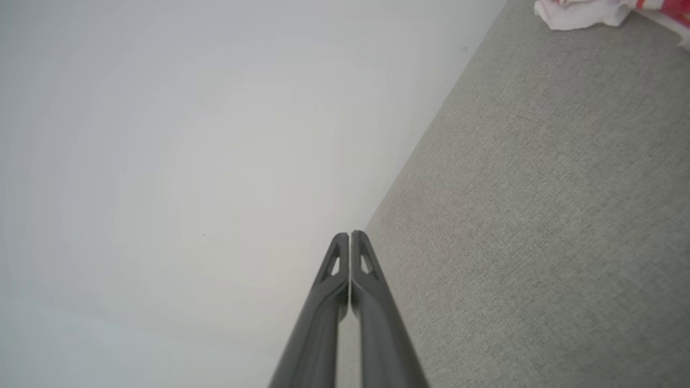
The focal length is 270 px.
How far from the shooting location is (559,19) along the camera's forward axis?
214 mm

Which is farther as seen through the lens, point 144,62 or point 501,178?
point 144,62

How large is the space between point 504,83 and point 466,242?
0.164 metres

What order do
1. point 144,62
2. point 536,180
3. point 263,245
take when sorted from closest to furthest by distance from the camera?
1. point 536,180
2. point 144,62
3. point 263,245

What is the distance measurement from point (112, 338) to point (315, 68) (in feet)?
3.061

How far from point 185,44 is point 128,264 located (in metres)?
0.553

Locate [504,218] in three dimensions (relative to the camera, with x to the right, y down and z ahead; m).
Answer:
(0.120, 0.019, 0.198)

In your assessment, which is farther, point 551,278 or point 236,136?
point 236,136

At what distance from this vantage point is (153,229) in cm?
62.3

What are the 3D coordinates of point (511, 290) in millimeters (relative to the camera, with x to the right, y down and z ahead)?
(110, 65, 174)

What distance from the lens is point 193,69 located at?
0.465 meters

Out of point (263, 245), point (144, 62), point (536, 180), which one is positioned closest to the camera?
point (536, 180)

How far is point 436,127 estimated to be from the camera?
360 mm

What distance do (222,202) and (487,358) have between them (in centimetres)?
56.1

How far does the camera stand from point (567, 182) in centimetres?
16.4

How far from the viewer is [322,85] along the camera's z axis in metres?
0.507

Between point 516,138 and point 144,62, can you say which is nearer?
point 516,138

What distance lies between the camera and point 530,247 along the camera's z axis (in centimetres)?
17.2

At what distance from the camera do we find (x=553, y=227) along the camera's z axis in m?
0.162

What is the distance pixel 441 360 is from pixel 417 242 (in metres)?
0.115

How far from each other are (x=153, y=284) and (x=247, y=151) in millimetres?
477

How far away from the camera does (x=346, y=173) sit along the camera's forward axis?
0.612m

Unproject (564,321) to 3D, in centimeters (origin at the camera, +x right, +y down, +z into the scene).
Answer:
(12.0, 7.0, 14.0)
